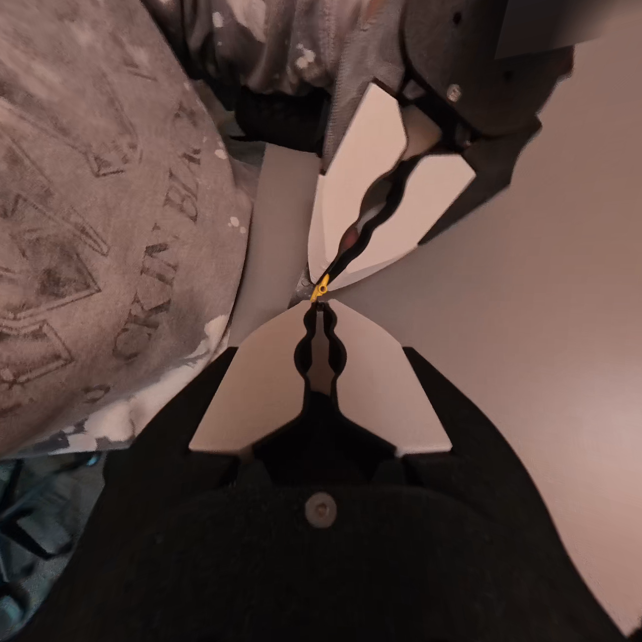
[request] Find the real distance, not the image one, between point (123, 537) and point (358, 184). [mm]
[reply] 142
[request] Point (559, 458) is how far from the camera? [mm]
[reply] 159
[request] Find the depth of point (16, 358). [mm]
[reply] 153
